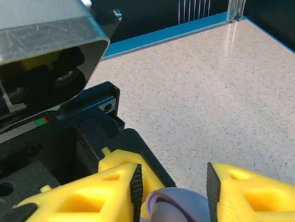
Q: the 3d offset from hand to the lilac lid at <179, 210> in hand frame
A: 0.002 metres right, 0.015 metres down and 0.002 metres back
